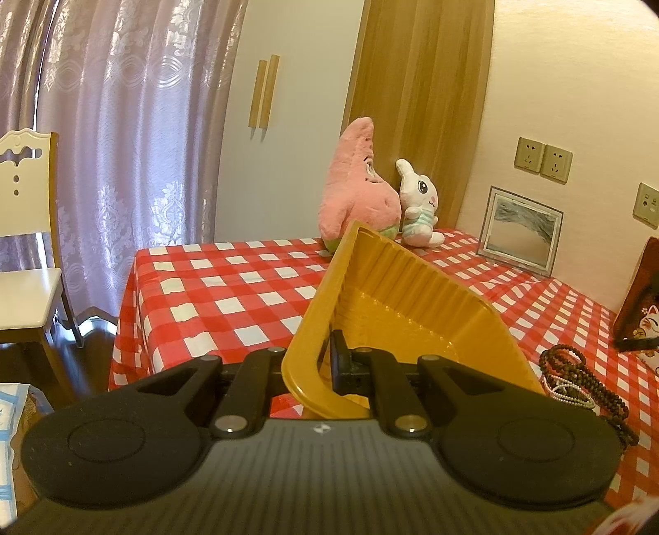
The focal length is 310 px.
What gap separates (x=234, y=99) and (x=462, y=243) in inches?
37.43

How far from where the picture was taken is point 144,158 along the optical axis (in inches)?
41.70

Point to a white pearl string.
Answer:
[562,389]

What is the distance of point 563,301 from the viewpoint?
530 millimetres

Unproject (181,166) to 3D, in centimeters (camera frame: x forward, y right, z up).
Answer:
(115.7, -59.0, 40.0)

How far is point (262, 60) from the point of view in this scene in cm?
78.3

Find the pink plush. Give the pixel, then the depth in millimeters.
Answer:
[358, 185], 496 millimeters

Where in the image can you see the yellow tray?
[412,313]

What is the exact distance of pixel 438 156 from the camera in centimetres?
73.7

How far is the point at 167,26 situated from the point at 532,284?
1.506 meters

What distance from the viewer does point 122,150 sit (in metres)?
0.982

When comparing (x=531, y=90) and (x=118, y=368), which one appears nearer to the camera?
(x=118, y=368)

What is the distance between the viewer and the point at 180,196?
1.210 metres

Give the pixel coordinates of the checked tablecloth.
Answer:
(231, 296)

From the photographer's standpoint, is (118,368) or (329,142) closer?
(118,368)

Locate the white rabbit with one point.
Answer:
(418, 206)

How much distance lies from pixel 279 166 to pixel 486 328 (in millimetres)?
653

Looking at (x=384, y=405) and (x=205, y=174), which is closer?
(x=384, y=405)

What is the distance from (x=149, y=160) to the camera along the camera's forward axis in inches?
42.38

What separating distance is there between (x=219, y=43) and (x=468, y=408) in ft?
4.674

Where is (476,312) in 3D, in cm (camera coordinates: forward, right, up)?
(32.9, 18.4, -6.2)

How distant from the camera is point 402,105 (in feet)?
1.956
